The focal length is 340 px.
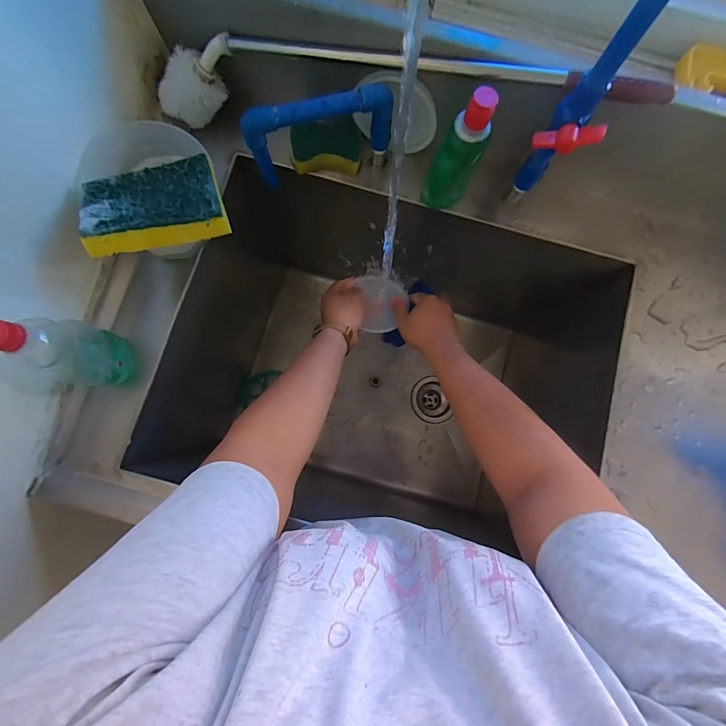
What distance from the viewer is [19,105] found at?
329 mm

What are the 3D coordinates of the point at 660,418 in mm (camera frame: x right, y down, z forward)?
(400, 74, 461)

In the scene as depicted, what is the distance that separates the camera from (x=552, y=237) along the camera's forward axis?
493mm

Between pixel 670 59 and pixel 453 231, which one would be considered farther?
pixel 453 231

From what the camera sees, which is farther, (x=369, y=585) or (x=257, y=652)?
(x=369, y=585)

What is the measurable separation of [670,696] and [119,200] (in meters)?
0.575

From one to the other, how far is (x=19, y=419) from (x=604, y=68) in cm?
70.1

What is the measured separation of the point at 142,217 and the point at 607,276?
638 millimetres

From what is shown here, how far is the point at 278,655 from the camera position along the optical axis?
153mm

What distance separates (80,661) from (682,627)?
0.278 m

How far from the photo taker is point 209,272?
538 mm

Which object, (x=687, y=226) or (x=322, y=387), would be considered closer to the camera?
(x=322, y=387)

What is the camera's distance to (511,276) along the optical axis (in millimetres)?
861

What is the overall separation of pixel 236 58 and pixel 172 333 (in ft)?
1.219

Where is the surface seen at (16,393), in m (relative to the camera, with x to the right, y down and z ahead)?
(-0.387, 0.034, 0.383)

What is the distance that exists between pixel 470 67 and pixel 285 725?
21.64 inches

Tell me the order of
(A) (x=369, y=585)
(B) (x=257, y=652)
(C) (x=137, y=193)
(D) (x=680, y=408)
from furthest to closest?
(D) (x=680, y=408) → (C) (x=137, y=193) → (A) (x=369, y=585) → (B) (x=257, y=652)

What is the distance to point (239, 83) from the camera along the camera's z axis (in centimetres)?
47.9

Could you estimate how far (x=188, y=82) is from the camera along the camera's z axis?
0.438 meters

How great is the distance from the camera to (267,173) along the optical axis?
456 mm

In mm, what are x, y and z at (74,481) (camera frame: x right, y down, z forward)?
(-349, 143, 415)

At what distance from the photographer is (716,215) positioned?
1.568 ft

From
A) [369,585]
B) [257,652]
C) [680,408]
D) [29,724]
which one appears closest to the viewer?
[29,724]
